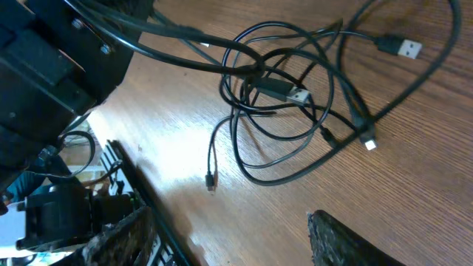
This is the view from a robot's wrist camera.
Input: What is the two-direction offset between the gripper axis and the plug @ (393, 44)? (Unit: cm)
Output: right: 13.6 cm, up: 5.5 cm
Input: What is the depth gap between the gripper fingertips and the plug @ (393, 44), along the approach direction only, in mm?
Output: about 146 mm
